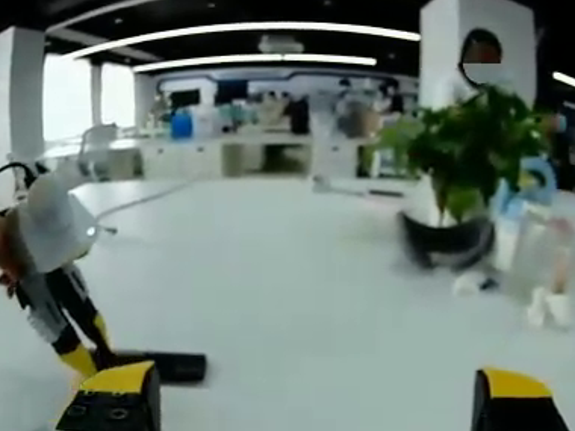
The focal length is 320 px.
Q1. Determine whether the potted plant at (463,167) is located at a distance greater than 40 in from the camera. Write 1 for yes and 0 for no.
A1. 0

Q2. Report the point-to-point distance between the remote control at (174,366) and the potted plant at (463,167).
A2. About 20.4 in

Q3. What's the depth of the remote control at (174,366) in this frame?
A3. About 11.1 in

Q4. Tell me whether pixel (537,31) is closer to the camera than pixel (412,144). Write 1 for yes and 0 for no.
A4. 0

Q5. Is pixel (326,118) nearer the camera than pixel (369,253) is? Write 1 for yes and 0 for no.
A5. 0

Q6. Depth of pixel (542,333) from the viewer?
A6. About 11.7 in

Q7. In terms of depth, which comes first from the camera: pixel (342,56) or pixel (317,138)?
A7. Pixel (317,138)

